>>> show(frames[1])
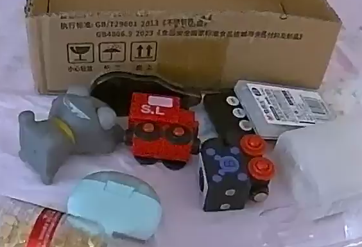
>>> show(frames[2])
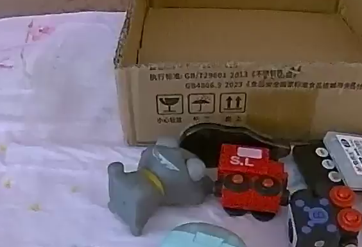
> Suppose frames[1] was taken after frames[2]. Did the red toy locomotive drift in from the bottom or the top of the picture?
the bottom
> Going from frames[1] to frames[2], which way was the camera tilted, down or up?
up
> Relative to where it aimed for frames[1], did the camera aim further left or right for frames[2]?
left
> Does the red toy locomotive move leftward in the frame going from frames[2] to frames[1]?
yes
